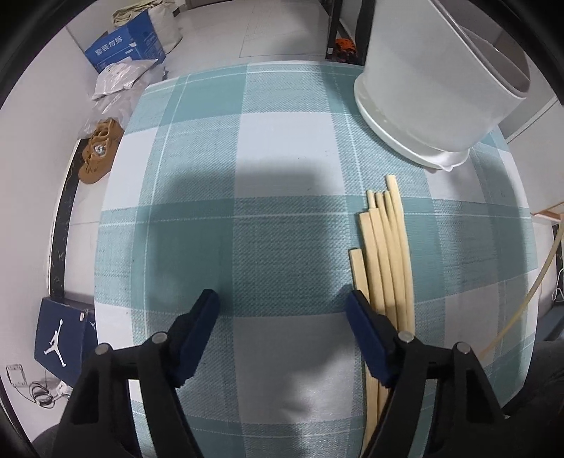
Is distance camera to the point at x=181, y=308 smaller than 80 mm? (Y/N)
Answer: N.
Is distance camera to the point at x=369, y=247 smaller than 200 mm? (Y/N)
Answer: Y.
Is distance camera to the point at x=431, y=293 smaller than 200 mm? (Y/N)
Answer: Y.
